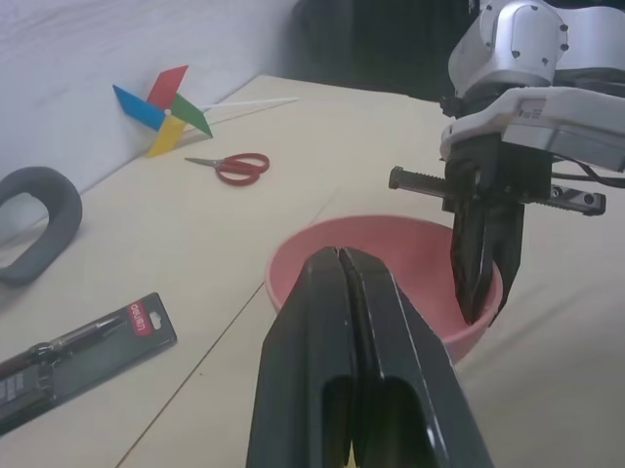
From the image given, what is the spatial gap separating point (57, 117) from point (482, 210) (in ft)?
1.772

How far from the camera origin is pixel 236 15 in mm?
705

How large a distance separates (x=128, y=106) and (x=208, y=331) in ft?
1.330

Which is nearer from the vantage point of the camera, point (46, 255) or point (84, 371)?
point (84, 371)

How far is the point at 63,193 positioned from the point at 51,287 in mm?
120

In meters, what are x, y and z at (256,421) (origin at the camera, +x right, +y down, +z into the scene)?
(-0.008, 0.027, 0.056)

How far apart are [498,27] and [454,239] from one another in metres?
0.128

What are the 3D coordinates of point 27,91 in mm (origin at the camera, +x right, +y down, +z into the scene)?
(-350, -178, 467)

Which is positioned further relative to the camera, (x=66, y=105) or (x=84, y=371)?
(x=66, y=105)

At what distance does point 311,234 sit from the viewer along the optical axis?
9.64 inches

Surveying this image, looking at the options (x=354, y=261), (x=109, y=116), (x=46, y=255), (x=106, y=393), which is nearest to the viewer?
(x=354, y=261)

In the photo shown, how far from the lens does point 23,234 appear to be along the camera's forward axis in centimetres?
47.0

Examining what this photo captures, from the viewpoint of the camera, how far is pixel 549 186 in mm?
213

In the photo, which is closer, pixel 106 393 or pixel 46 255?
pixel 106 393

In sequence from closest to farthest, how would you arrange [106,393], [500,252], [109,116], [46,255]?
[500,252] → [106,393] → [46,255] → [109,116]

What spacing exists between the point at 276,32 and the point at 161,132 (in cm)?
36.7

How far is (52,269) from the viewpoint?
1.419ft

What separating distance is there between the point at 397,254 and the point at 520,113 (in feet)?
0.369

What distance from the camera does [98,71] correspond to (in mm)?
529

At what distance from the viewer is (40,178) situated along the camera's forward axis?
1.449 ft

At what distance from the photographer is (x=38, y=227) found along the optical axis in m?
0.482

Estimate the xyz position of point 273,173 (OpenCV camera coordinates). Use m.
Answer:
(-0.056, -0.092, 0.565)

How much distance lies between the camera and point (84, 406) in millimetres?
301
